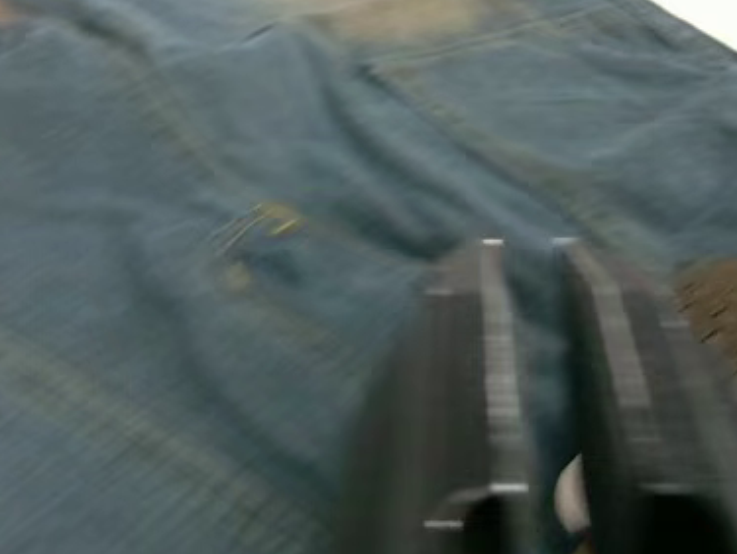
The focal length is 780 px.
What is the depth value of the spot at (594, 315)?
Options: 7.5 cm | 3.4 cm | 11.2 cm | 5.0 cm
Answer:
7.5 cm
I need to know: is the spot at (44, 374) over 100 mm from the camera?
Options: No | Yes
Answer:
Yes
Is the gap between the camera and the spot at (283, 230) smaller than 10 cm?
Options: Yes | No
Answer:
No
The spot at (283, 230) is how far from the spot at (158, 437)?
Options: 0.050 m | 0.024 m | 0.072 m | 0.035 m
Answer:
0.072 m
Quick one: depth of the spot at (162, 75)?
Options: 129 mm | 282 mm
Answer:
282 mm
